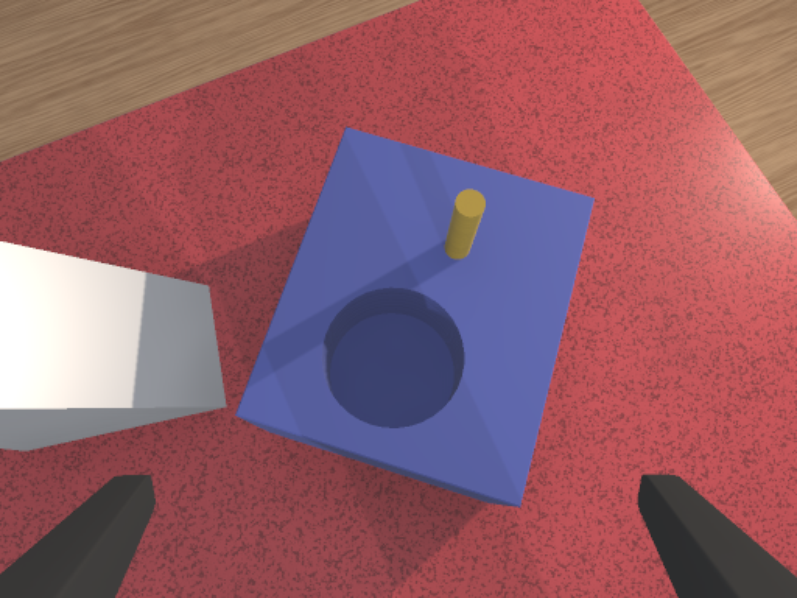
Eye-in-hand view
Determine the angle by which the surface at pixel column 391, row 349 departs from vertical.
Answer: 90 deg
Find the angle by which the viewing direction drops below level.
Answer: 73 deg
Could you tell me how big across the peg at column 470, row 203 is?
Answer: 0.9 cm
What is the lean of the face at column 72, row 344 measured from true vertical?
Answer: 31 deg
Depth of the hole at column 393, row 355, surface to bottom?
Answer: 3.3 cm
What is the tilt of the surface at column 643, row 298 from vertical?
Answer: 90 deg
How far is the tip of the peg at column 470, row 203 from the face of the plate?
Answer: 3.6 cm
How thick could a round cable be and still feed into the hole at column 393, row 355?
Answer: 4.8 cm
